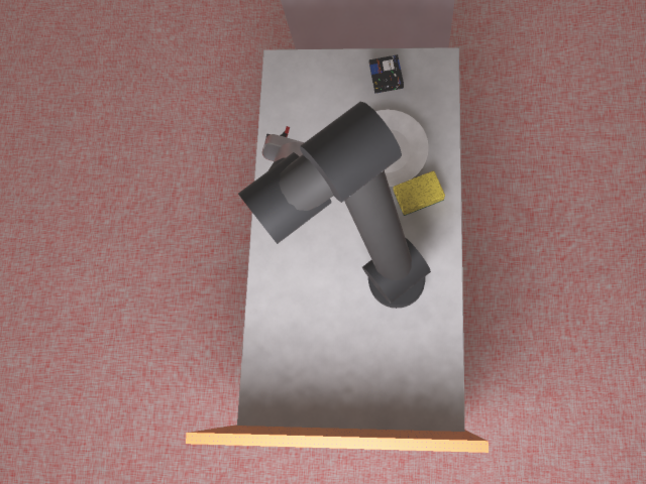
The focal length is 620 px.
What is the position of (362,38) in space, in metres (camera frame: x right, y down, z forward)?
(0.142, -0.721, 2.192)

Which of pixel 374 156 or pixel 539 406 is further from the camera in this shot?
pixel 539 406

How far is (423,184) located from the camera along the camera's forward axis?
1.540m

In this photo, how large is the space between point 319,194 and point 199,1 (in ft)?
6.821

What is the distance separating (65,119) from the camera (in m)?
2.663

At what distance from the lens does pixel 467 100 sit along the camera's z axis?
2464mm

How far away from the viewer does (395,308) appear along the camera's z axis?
1503mm

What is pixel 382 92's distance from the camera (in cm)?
165.5

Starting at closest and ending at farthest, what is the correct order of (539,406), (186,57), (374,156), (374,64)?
(374,156)
(374,64)
(539,406)
(186,57)

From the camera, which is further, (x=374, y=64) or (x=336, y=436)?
(x=374, y=64)

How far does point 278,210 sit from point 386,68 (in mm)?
803

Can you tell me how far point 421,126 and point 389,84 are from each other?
0.481 feet

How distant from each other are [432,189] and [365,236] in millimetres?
449

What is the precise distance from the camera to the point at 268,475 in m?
2.208

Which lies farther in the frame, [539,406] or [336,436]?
[539,406]

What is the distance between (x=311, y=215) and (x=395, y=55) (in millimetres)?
794

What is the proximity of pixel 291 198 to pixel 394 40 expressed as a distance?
4.594 ft

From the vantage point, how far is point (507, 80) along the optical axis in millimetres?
2465

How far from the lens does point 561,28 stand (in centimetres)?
249.1

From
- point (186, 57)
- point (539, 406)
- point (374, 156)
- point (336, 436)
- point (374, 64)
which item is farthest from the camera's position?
point (186, 57)

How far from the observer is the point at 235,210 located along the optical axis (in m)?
2.470

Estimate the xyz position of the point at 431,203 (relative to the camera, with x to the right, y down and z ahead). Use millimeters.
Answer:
(273, -98, 1544)

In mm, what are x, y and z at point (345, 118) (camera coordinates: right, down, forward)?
(34, -183, 915)
